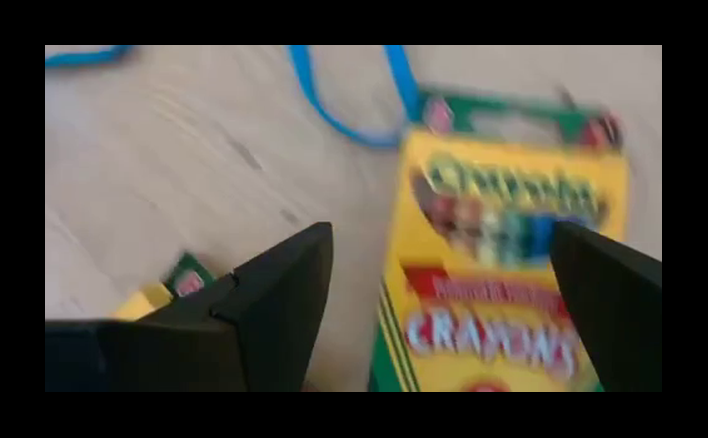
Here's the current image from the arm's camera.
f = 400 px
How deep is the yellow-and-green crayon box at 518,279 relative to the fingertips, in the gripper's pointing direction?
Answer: Looks like 1.1cm.
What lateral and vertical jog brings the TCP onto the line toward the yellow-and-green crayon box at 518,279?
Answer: That's 2.6cm right and 2.2cm down.
